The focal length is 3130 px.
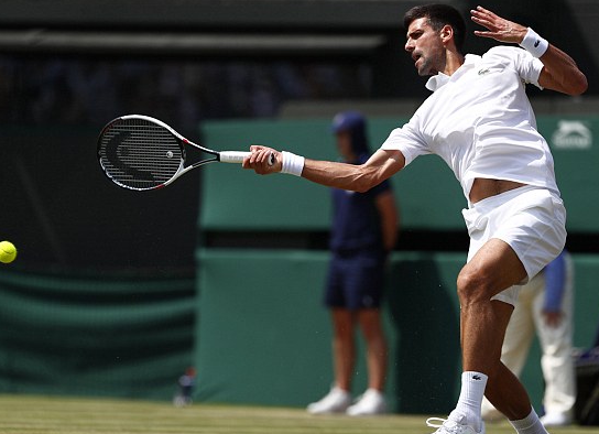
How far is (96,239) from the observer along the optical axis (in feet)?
96.8

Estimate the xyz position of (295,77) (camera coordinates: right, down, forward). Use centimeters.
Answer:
(-4, -143, 3213)

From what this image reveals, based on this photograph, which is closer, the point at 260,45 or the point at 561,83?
the point at 561,83

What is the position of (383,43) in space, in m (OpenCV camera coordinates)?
(0.81, -1.67, 30.14)

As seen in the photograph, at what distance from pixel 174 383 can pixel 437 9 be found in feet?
42.0

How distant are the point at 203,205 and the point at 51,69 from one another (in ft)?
21.6

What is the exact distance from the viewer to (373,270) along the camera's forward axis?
23.5 meters

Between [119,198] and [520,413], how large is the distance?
51.7 ft

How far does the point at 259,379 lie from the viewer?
25321 mm

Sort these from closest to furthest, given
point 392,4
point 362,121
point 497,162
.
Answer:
point 497,162, point 362,121, point 392,4

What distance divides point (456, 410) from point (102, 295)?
1467 cm

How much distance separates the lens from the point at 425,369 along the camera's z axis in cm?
2375

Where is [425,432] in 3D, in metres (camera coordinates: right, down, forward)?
(0.77, 1.32, 19.14)

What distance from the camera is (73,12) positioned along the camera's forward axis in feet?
95.6

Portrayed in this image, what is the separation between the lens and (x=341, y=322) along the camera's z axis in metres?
23.8

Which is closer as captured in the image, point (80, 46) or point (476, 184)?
point (476, 184)

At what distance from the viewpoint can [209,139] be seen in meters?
25.8

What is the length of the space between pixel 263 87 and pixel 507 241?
1909 centimetres

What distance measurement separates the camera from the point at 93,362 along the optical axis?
2717cm

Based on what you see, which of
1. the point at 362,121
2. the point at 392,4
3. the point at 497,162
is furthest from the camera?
the point at 392,4

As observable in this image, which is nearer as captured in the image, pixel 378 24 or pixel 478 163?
pixel 478 163

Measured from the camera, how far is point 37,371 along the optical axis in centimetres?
2733

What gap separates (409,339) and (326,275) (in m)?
1.01
